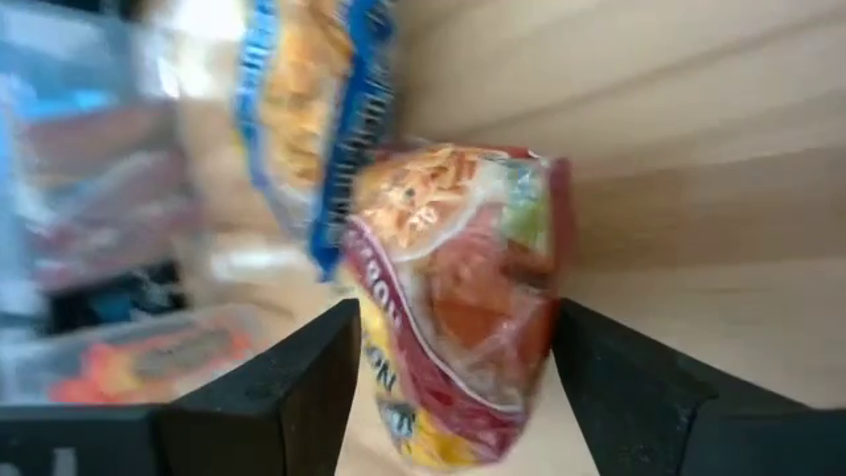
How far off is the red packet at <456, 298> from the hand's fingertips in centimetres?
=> 0.9 centimetres.
